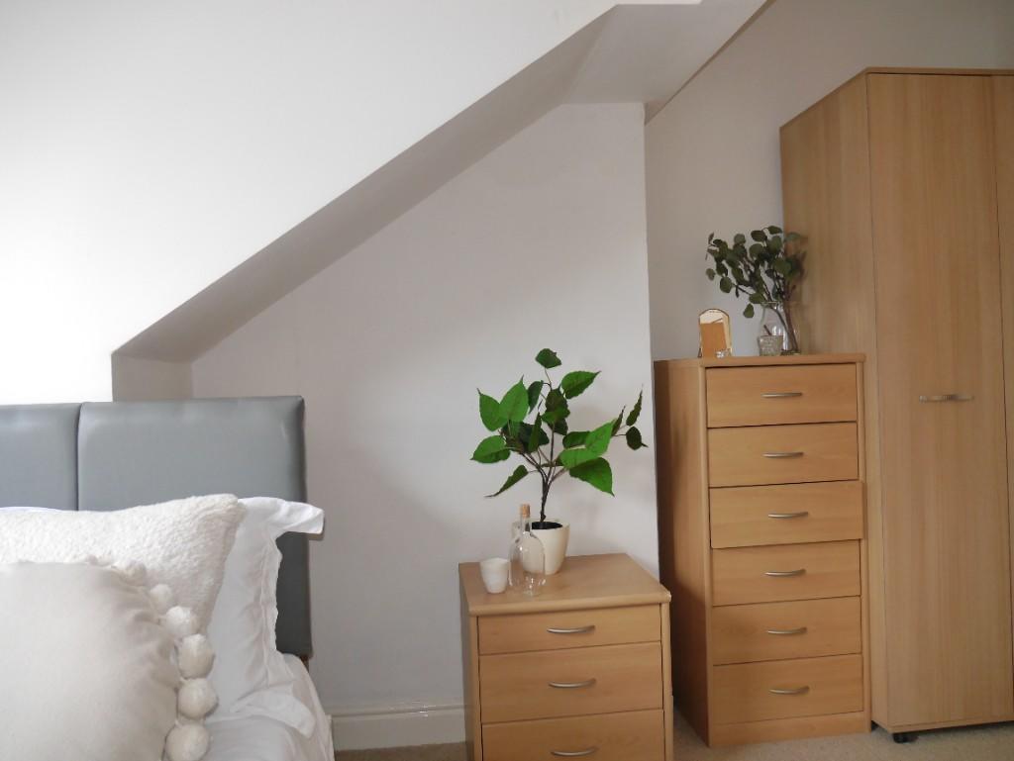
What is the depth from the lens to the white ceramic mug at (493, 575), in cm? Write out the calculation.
Edges: (495, 557), (495, 594)
Real span parallel to the image plane ≈ 9.4 cm
Apparent span = 594 - 557 = 37 px
Focal length ≈ 820 px
Depth = focal length × real span / apparent span = 820 × 9.4 / 37 = 208.3 cm
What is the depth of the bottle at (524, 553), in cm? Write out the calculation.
Edges: (528, 503), (524, 590)
Real span parallel to the image plane ≈ 22.2 cm
Apparent span = √((528 - 524)² + (590 - 503)²) = 87 px
Depth = focal length × real span / apparent span = 820 × 22.2 / 87 = 209.2 cm
